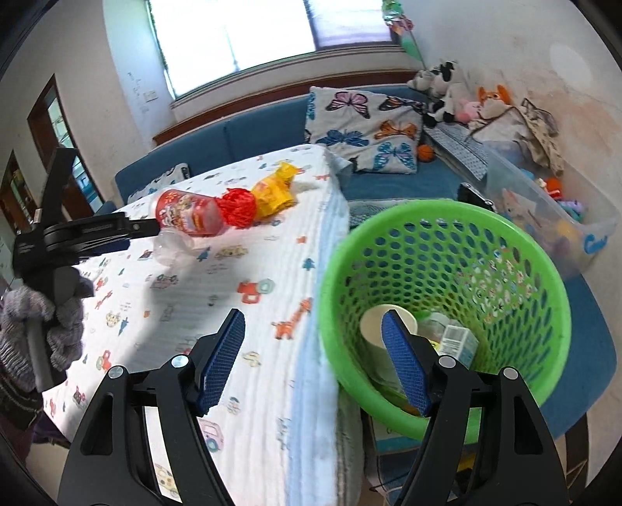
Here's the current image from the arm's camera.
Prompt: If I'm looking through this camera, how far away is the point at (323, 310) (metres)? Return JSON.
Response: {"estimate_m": 0.206}

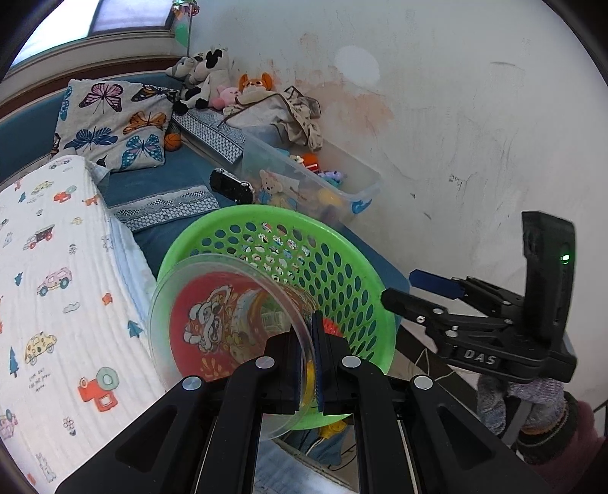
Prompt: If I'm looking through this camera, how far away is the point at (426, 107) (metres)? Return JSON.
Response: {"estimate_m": 0.559}

